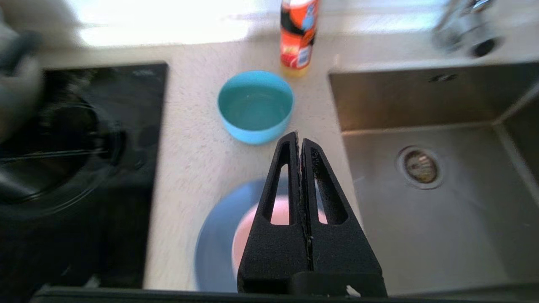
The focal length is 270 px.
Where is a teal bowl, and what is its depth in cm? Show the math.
Location: (255, 105)
Endpoints: (217, 107), (292, 107)
Apparent size = 292 - 217 = 75 px
Real size ≈ 11.2 cm
Distance = focal length · real size / apparent size = 270 · 11.2 / 75 = 40.3 cm
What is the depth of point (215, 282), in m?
0.310
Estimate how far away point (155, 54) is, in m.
0.507
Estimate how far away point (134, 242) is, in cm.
34.2
